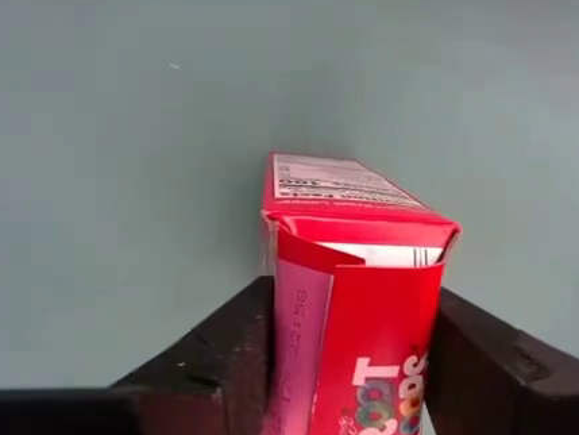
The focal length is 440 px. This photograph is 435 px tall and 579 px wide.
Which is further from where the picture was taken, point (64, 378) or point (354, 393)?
point (64, 378)

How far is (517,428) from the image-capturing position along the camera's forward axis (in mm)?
58

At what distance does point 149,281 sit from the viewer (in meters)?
0.221

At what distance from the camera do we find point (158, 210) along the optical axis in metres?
0.213

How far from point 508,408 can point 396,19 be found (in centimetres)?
17.5

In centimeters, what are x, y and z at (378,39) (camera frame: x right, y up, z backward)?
(3.9, 7.8, -19.4)

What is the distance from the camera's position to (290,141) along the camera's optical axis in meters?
0.204

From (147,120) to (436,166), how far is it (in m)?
0.135

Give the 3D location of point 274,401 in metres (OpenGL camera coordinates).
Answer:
(-0.003, -0.037, -0.088)

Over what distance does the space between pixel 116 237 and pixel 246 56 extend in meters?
0.105

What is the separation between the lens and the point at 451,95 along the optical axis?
198 mm

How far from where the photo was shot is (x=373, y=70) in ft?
0.646

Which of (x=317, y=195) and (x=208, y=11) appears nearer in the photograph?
(x=317, y=195)

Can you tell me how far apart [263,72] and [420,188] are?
0.296 ft

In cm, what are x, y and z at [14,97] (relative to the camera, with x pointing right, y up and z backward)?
(-12.4, 5.4, -20.3)

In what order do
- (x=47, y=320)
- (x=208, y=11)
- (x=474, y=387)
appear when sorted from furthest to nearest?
(x=47, y=320) > (x=208, y=11) > (x=474, y=387)

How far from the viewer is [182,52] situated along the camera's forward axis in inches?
7.75

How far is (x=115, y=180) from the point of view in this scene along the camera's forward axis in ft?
0.690

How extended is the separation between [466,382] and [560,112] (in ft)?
0.578

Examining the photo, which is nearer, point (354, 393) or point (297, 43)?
point (354, 393)

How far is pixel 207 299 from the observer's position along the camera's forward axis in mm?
222

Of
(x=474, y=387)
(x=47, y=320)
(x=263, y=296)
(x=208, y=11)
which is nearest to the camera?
(x=474, y=387)

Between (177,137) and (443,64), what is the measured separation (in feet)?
0.410
